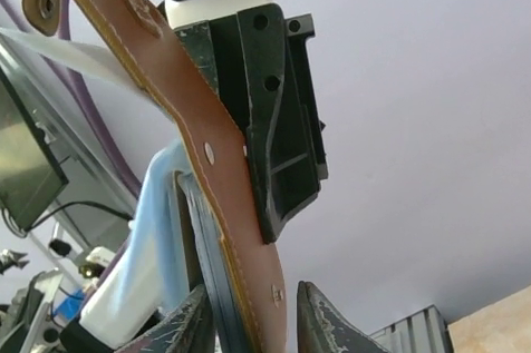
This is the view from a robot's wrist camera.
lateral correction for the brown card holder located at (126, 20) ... Left
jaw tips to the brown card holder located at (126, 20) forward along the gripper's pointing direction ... 0.04 meters
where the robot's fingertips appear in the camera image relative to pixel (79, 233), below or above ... Below
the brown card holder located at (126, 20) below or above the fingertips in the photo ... Above
